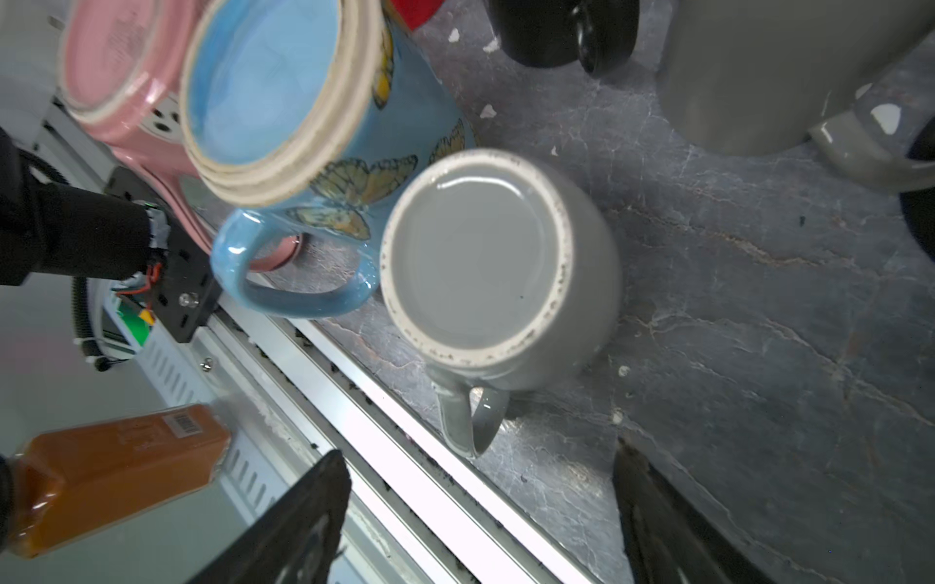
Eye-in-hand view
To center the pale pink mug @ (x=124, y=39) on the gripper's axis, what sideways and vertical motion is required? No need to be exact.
Left by 15 cm and up by 11 cm
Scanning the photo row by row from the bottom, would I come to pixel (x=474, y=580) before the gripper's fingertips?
Yes
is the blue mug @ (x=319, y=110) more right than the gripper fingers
No
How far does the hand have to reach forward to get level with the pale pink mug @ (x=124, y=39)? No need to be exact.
11 cm
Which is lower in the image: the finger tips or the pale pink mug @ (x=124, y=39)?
The finger tips
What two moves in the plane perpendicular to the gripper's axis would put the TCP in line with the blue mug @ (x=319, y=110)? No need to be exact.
Left by 5 cm and up by 9 cm
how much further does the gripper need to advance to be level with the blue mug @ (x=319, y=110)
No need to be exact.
4 cm
